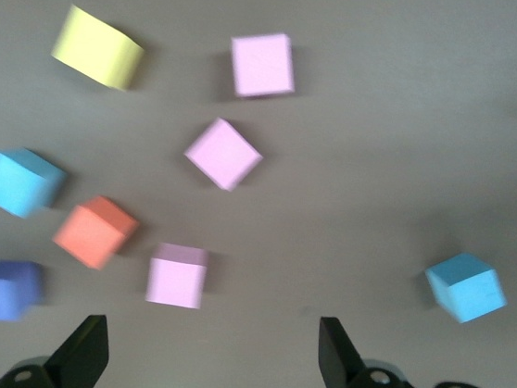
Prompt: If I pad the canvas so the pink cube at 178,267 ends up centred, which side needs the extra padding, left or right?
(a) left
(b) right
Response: a

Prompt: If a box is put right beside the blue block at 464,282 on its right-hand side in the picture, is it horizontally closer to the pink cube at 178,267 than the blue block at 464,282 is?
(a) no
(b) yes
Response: a

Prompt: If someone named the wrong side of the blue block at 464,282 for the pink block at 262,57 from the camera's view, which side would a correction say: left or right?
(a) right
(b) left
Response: b

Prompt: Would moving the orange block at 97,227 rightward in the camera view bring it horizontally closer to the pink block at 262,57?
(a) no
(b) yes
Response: b

